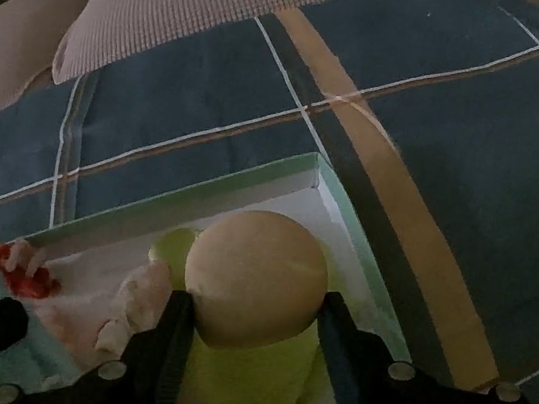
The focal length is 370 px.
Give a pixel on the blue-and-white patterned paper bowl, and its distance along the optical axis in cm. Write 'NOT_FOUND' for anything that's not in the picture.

NOT_FOUND

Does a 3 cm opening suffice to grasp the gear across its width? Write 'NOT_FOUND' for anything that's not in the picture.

NOT_FOUND

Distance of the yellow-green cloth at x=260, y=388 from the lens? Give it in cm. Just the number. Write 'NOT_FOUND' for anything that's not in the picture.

15.1

